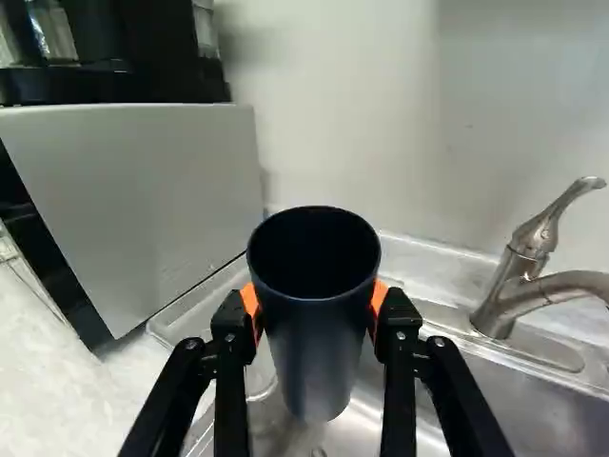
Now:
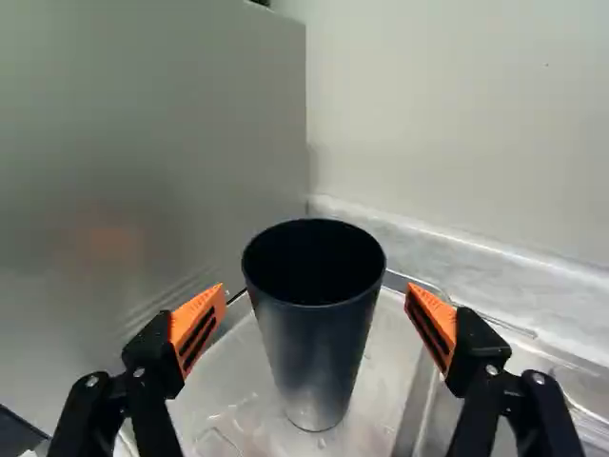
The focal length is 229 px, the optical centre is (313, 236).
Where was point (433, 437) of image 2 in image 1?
hidden
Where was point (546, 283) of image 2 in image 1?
[403, 250]
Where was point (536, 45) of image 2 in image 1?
[375, 120]
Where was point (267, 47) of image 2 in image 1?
[230, 125]
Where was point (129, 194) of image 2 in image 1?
[162, 208]
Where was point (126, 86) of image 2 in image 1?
[162, 158]
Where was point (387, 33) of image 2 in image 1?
[302, 109]
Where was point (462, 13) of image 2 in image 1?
[338, 102]
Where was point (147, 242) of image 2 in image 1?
[169, 232]
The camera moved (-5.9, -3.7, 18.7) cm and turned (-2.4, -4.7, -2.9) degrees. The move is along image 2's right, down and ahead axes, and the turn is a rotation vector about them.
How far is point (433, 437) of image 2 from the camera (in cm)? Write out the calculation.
In image 1: hidden, so can't triangulate
Depth ≈ 19.9 cm
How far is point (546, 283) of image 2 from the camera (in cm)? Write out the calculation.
In image 1: (403, 250)
Lens distortion: too large to triangulate
Depth ≈ 27.1 cm
